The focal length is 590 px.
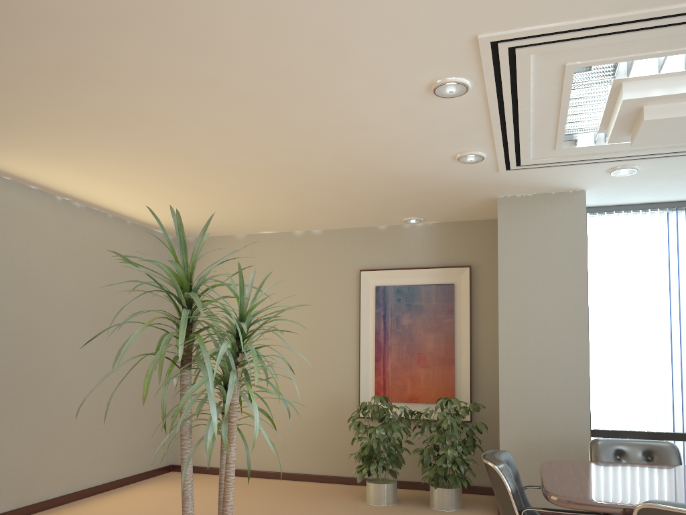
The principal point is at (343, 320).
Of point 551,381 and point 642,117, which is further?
point 551,381

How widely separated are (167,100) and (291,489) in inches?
174

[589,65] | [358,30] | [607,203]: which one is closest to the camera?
[358,30]

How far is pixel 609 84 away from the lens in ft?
11.2

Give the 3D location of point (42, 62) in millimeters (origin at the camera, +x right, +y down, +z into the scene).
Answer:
(-1625, -1393, 3195)

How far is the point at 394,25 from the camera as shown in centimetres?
281

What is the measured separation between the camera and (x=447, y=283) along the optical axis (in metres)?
6.71

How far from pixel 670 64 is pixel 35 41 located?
3367mm

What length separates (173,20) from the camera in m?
2.79

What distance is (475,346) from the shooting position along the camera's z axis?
6.58 meters

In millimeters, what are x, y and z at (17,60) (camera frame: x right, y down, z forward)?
(-1748, -1395, 3169)

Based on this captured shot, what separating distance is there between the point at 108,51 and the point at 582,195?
4.20m

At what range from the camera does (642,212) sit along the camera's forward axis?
601 cm

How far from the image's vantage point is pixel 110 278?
657 centimetres

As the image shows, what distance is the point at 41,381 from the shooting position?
5.62 metres

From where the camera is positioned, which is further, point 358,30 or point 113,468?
point 113,468

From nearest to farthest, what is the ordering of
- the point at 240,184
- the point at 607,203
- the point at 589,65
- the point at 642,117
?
1. the point at 589,65
2. the point at 642,117
3. the point at 240,184
4. the point at 607,203

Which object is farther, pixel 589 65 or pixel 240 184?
pixel 240 184

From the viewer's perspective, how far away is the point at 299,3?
104 inches

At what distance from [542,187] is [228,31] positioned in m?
3.47

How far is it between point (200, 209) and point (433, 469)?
11.8 ft

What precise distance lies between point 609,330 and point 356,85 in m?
3.98

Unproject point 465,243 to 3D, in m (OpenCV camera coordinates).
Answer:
(1.39, -0.88, 6.69)
